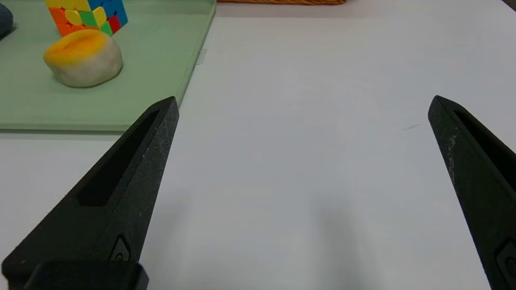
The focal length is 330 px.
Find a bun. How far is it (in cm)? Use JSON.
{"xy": [83, 59], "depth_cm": 28.3}
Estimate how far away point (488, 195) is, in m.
0.082
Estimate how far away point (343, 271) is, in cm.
18.0
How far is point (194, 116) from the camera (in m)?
0.276
